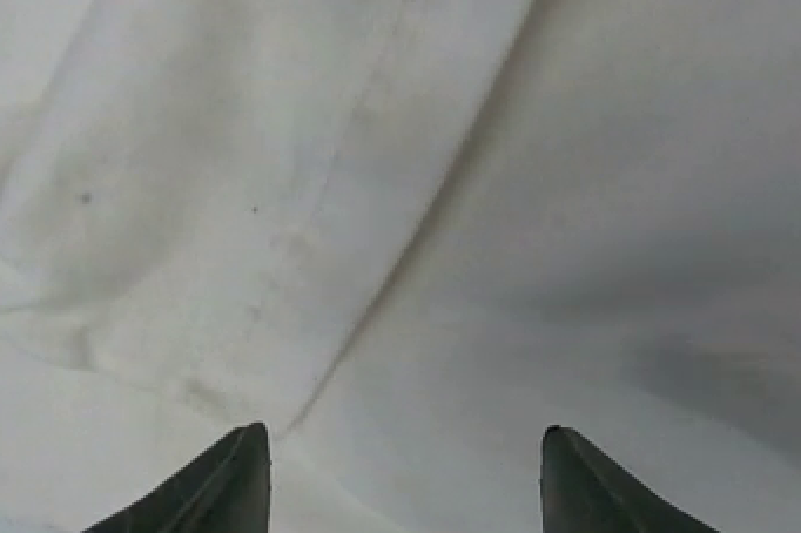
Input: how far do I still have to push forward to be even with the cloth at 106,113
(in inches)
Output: 2.6 inches
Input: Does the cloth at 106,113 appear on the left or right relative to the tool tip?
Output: left
